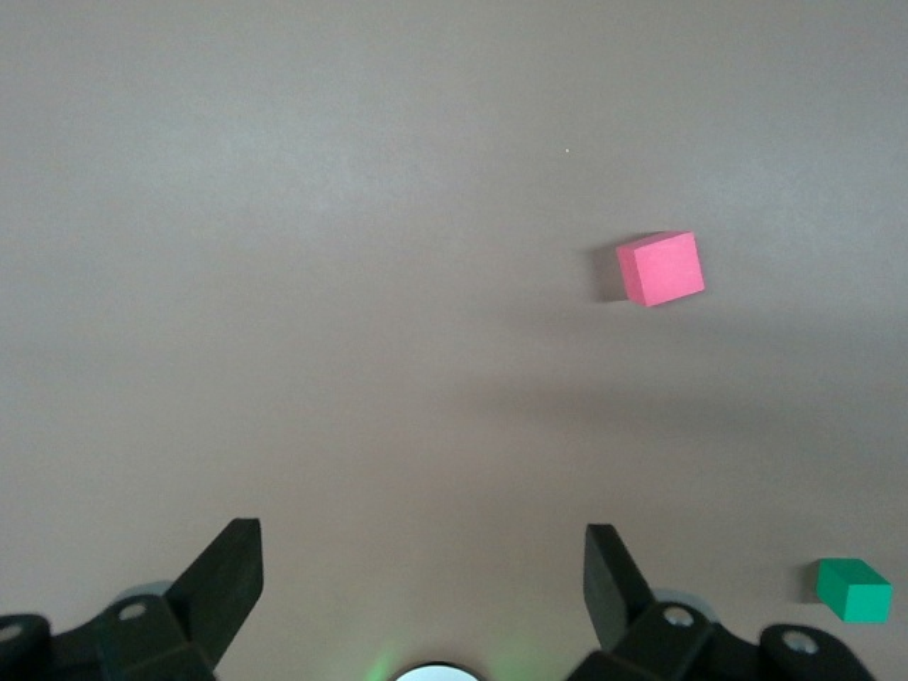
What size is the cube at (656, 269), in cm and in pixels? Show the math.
True span ≈ 7.4 cm
Opposite edges: (622, 278), (698, 259)
Span in the image = √((698 − 622)² + (278 − 259)²) = 78 px
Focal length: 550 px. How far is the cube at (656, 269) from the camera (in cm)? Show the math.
Depth = focal length × true span ÷ span in the image = 550 × 7.4 ÷ 78 = 52.2 cm
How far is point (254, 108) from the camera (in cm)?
55.7
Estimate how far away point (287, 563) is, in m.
0.665
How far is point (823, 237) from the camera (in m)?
0.584
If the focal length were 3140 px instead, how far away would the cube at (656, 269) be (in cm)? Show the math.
Depth = focal length × true span ÷ span in the image = 3140 × 7.4 ÷ 78 = 297.9 cm
